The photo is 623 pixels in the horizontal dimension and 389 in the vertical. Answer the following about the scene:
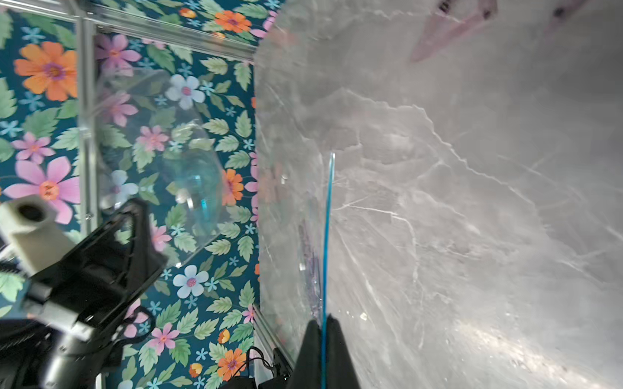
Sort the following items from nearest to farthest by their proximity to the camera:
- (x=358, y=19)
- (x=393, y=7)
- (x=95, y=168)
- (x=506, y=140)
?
(x=506, y=140), (x=393, y=7), (x=358, y=19), (x=95, y=168)

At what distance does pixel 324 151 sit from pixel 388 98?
0.469 ft

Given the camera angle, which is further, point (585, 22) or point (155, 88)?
point (155, 88)

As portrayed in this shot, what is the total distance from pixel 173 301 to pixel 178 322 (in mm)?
59

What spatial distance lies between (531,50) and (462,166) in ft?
0.271

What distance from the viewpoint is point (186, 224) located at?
2.408 feet

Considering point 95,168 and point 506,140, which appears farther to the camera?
point 95,168

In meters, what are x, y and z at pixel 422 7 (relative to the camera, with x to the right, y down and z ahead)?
(0.105, -0.165, 0.232)

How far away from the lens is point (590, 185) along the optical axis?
0.139 metres

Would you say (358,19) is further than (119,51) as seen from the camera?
No

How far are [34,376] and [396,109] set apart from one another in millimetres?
435

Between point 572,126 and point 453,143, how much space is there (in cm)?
7.4

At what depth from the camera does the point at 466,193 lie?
20.2cm

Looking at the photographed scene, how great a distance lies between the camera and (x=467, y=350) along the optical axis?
206 millimetres

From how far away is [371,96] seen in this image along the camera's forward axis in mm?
297

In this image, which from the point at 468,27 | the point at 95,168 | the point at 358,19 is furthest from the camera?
the point at 95,168

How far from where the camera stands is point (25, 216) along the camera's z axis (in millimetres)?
242

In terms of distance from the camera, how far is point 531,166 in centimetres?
16.3

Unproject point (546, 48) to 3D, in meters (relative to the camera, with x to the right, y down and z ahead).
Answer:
(0.149, -0.087, 0.154)

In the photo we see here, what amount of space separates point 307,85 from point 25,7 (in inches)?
25.45

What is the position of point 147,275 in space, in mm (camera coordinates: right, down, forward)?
(-163, 75, 253)

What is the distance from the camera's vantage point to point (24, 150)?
55.9cm

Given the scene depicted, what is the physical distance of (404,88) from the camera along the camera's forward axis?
0.831ft
